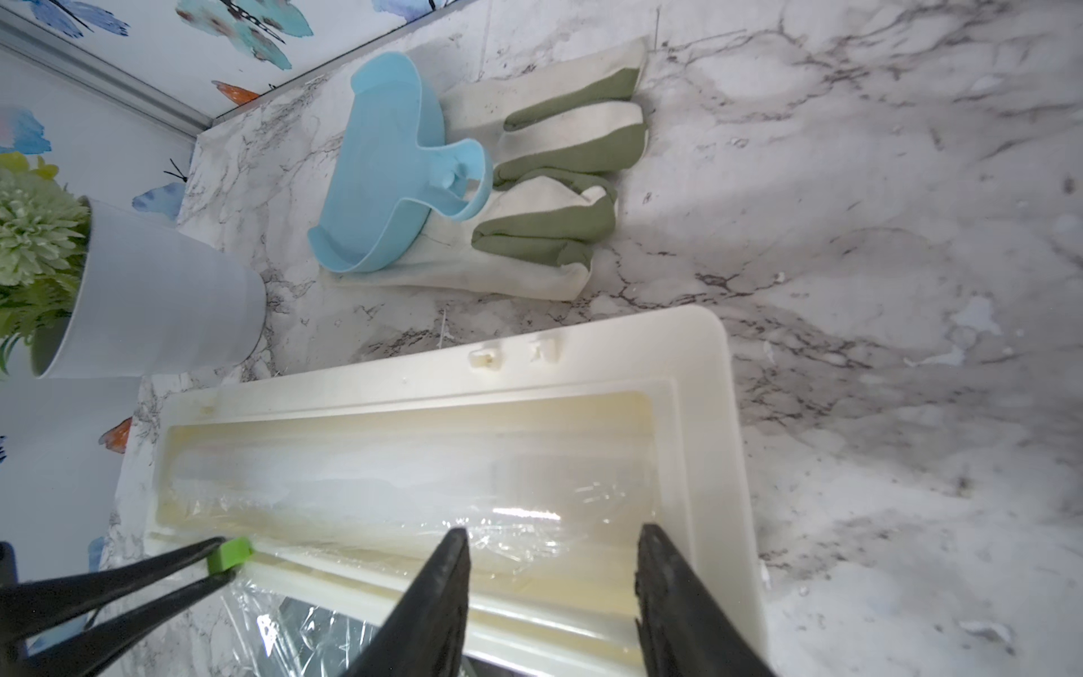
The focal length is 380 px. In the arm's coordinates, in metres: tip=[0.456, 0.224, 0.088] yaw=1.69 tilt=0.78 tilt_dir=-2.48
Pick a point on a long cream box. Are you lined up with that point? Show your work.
Long cream box: at (410, 380)
Going straight down, the gripper lands at: (633, 490)
Offset right in the image ≈ -0.054 m
Offset up in the image ≈ 0.042 m
Image right, in the arm's axes = (cos(yaw), sin(yaw)) = (cos(1.69), sin(1.69)) = (-0.119, 0.993)
Image up, in the arm's axes = (-sin(yaw), cos(yaw)) = (-0.993, -0.119)
Move = offset right × image right + offset up × image up = -0.054 × (-0.119, 0.993) + 0.042 × (-0.993, -0.119) = (-0.035, -0.059) m
New position = tip + move = (0.456, 0.224) + (-0.035, -0.059) = (0.421, 0.165) m
Length of the move = √((-0.035)² + (-0.059)²) = 0.069 m
Lined up (within 0.02 m)? 0.069 ≥ 0.02, so no
